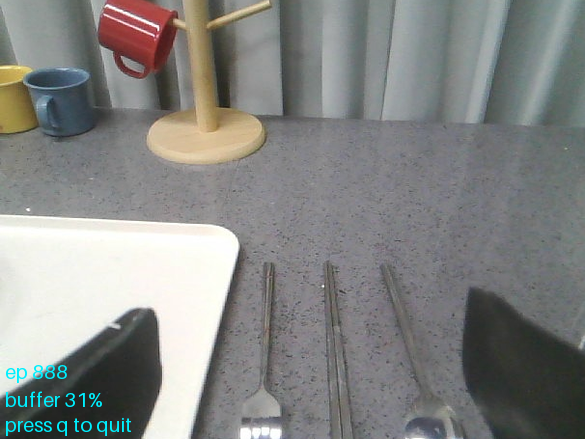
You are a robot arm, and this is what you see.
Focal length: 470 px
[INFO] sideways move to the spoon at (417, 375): right: 72mm
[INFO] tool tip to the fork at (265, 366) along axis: 171mm
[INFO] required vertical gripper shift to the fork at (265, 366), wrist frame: down: 145mm
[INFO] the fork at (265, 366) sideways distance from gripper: left: 32mm
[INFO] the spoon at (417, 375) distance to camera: 327mm
